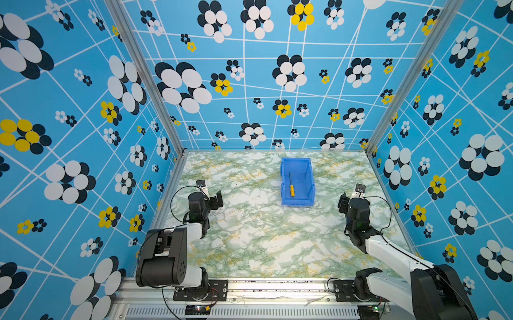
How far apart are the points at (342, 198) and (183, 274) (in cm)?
63.2
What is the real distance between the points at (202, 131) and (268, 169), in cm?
44.9
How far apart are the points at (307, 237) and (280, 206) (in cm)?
19.3
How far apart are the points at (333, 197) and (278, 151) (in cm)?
42.8
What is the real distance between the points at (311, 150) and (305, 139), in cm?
8.6
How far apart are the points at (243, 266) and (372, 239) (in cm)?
50.1
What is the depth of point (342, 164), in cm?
115.8
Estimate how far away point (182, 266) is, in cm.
46.7
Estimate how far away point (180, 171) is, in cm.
115.2
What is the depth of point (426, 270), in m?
0.447
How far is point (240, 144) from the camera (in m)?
1.235
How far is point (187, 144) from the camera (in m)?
1.232
